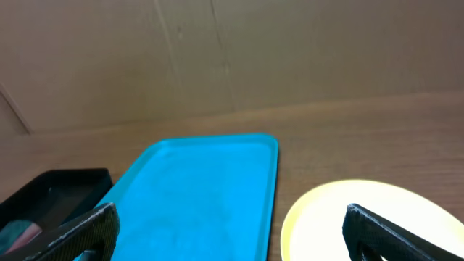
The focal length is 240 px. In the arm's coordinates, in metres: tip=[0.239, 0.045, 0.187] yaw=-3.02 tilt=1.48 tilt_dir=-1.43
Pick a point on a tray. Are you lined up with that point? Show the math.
Tray: pixel (192, 194)
Going straight down, the gripper lands: below the image
Gap right in the image ~ -0.109 m
Gap up in the image ~ 0.223 m
Image right, in the arm's axes = (cos(yaw), sin(yaw)) = (cos(-3.02), sin(-3.02)) = (-0.993, -0.121)
Image up, in the arm's axes = (-sin(yaw), cos(yaw)) = (0.121, -0.993)
Move = gap right * image right + gap up * image up = -0.109 * (-0.993, -0.121) + 0.223 * (0.121, -0.993) = (0.135, -0.208) m
Target = tip + move = (0.239, 0.045) + (0.135, -0.208) = (0.374, -0.163) m
Distance to move = sqrt(0.135**2 + (-0.208)**2) = 0.248 m
Lined up (within 0.02 m)? 0.248 >= 0.02, so no
